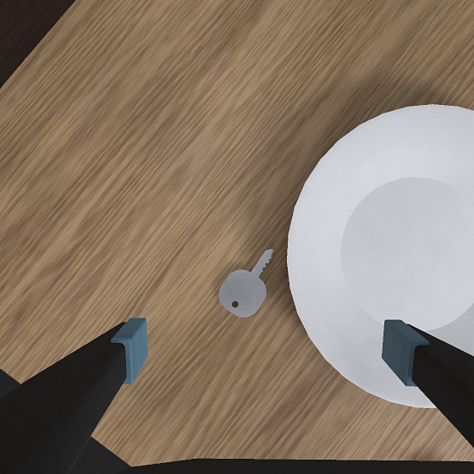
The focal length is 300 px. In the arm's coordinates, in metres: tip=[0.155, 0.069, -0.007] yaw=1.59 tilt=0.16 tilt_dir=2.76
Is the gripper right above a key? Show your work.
Key: at (245, 289)
Spot straight below the gripper: (249, 303)
Gap right in the picture ≈ -0.003 m
Gap up in the picture ≈ 0.009 m
Picture right, in the arm's axes = (cos(yaw), sin(yaw)) = (cos(1.59), sin(1.59)) = (-0.019, 1.000)
Picture up, in the arm's axes = (-sin(yaw), cos(yaw)) = (-1.000, -0.019)
Move = gap right × picture right + gap up × picture up = -0.003 × (-0.019, 1.000) + 0.009 × (-1.000, -0.019) = (-0.009, -0.003) m
Goal = tip + move = (0.155, 0.069) + (-0.009, -0.003) = (0.146, 0.066) m
Length of the move = √((-0.009)² + (-0.003)²) = 0.009 m
Lined up (within 0.02 m)? 0.009 < 0.02, so yes
